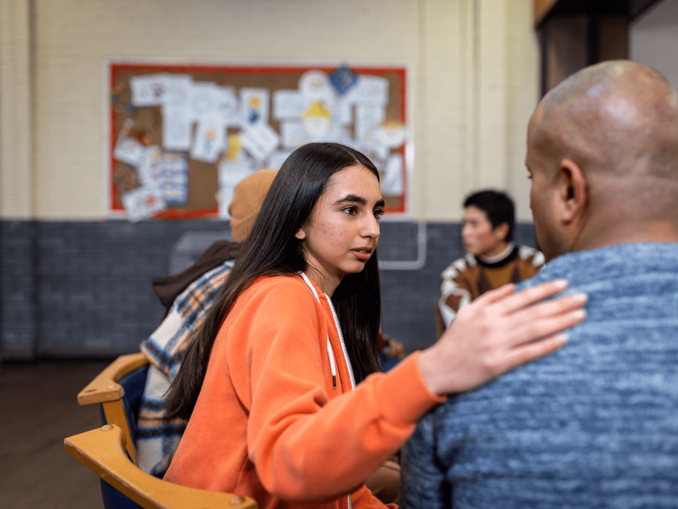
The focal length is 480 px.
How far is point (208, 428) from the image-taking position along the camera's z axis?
2.79 feet

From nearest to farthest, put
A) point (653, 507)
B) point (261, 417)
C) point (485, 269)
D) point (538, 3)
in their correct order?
point (653, 507), point (261, 417), point (485, 269), point (538, 3)

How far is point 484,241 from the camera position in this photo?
2.66m

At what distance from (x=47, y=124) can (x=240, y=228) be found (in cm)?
361

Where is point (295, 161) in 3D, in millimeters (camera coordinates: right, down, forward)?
(-90, -194, 1014)

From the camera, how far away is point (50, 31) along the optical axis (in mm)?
4250

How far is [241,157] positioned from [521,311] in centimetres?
402

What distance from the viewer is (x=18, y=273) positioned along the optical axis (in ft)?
14.0

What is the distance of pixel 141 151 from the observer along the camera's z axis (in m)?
4.30

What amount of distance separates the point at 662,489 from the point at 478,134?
3997 mm

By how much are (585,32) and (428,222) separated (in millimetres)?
1930

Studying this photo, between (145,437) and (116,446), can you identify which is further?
(145,437)

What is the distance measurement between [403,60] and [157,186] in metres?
2.45

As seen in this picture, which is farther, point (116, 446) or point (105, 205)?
point (105, 205)

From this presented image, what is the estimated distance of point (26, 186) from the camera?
13.9 feet

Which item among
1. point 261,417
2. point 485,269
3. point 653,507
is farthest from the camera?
point 485,269

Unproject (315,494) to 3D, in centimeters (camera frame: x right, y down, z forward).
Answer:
(-3, 30, 61)

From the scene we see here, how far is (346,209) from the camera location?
997 millimetres

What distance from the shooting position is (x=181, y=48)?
4.28 metres

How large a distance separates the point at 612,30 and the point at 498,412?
13.8ft

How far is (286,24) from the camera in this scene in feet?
14.1

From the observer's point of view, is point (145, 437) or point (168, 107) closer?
point (145, 437)

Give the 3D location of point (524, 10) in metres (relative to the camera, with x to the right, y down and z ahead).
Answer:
(1.59, -2.10, 4.17)
